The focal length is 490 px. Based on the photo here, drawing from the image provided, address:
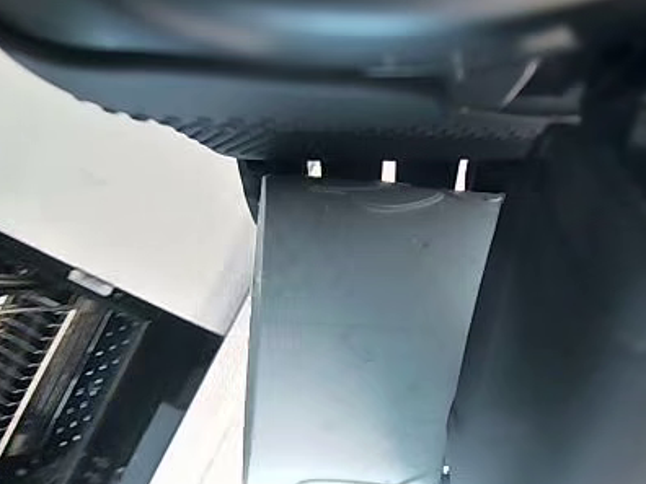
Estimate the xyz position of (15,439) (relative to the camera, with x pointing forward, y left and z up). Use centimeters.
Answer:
(75.1, 45.6, -29.6)

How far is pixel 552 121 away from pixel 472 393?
40 mm

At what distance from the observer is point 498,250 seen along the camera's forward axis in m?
0.064

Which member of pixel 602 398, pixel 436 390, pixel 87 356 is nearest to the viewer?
pixel 602 398

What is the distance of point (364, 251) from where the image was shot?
9.3cm

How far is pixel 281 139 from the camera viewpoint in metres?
0.084

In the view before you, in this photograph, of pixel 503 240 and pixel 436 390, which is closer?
pixel 503 240

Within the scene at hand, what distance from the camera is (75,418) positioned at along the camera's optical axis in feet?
2.455

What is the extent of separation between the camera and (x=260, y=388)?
0.299 feet

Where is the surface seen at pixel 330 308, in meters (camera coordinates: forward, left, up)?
(0.090, -0.001, -0.012)

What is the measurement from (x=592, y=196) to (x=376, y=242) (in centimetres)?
5.0

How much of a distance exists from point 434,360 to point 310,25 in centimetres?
6.0

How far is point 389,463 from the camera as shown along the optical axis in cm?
8.8

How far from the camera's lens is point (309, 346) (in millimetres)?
90

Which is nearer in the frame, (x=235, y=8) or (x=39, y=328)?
(x=235, y=8)

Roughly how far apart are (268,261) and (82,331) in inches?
29.87

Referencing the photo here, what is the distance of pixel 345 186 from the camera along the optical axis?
0.329 feet

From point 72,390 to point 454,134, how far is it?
2.674 feet

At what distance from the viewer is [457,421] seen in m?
0.074

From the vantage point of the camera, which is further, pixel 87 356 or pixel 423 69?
pixel 87 356

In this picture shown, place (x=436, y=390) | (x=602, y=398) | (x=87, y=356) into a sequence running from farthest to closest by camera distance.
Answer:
(x=87, y=356) > (x=436, y=390) > (x=602, y=398)

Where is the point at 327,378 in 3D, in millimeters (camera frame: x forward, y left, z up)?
(89, -1, -26)

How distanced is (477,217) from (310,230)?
32 millimetres
